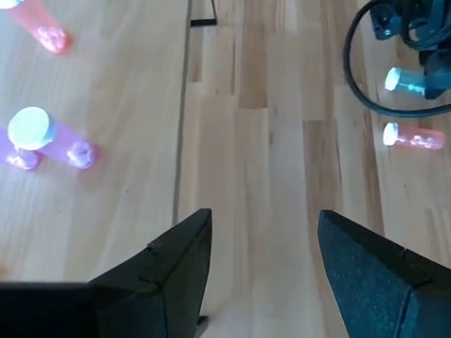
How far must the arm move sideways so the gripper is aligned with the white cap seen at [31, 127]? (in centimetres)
14.1 cm left
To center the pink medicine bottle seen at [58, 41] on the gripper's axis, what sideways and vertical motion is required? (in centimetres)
17.4 cm left and 7.2 cm up
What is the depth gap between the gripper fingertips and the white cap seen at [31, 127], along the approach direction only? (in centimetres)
8.7 cm
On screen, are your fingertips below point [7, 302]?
no
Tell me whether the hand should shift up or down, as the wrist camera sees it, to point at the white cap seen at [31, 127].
up
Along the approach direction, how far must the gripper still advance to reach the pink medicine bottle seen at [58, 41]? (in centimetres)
19.3 cm
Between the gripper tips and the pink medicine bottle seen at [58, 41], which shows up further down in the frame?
the gripper tips
